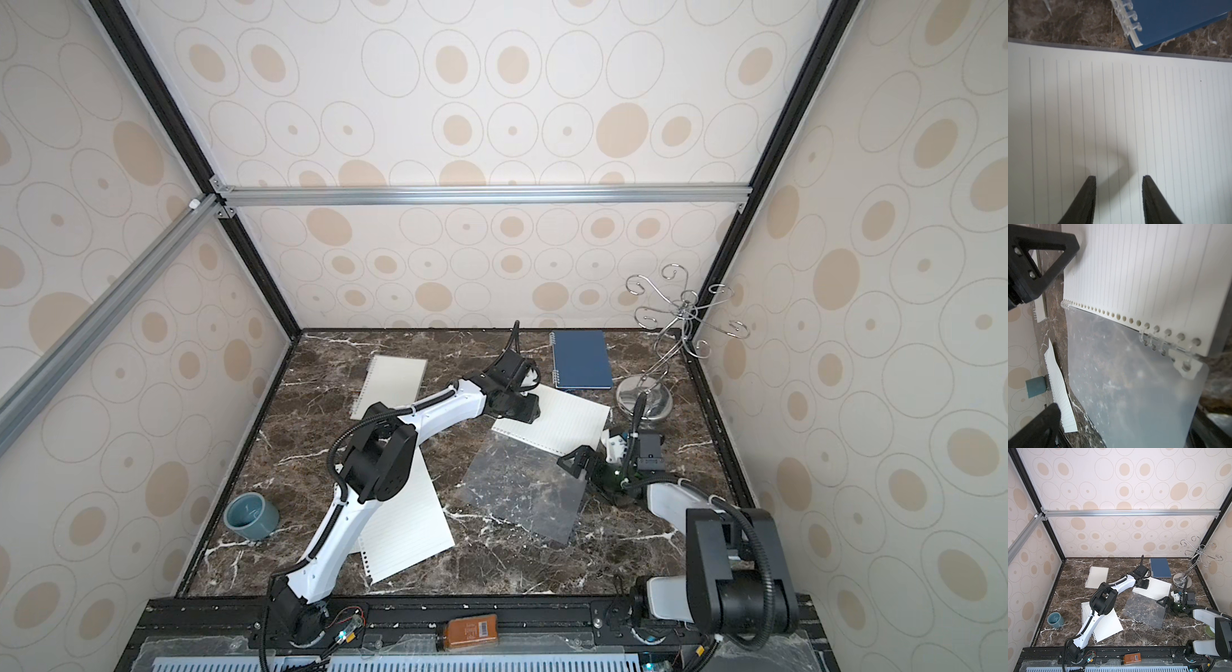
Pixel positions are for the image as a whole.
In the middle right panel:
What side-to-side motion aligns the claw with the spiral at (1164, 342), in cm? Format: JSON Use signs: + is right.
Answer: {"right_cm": 4}
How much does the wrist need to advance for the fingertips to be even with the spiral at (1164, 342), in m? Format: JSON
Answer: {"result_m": 0.03}
